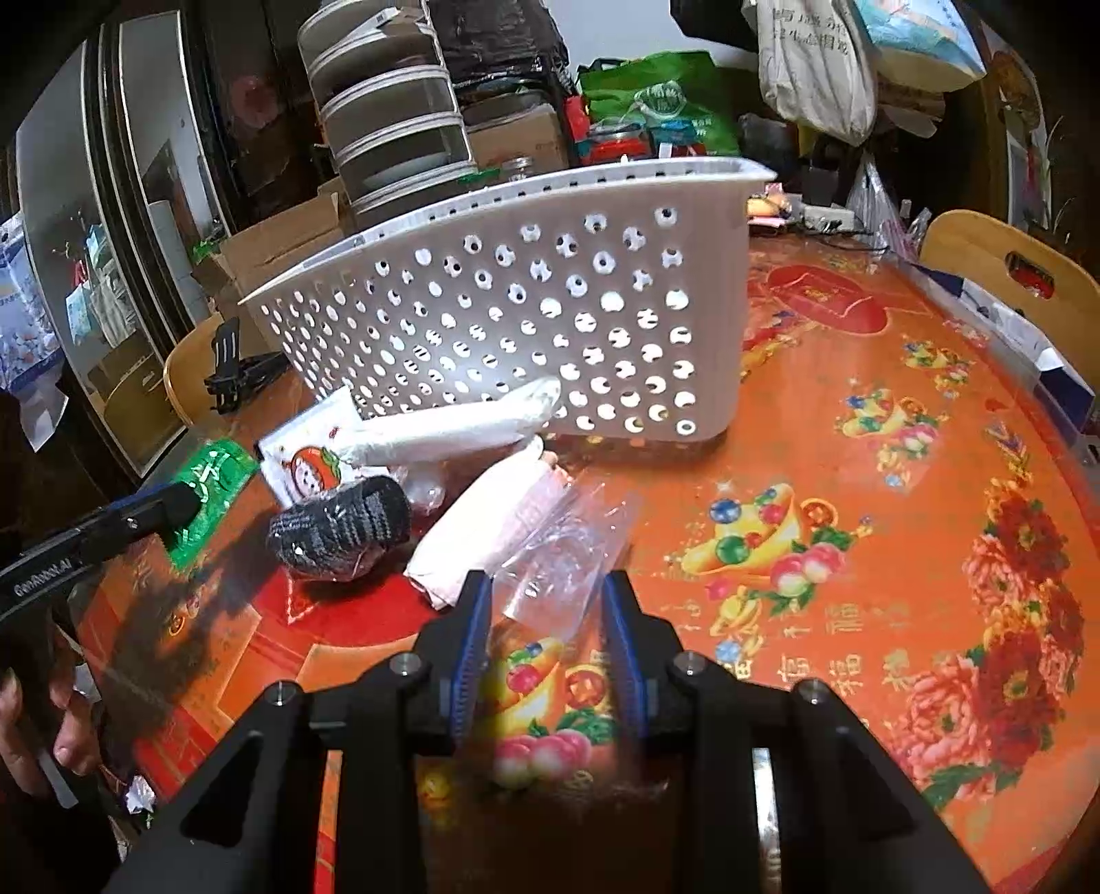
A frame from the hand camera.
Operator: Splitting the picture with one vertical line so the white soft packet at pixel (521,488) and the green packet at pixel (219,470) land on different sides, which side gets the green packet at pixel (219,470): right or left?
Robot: Left
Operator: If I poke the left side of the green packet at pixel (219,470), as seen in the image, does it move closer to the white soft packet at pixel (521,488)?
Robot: Yes
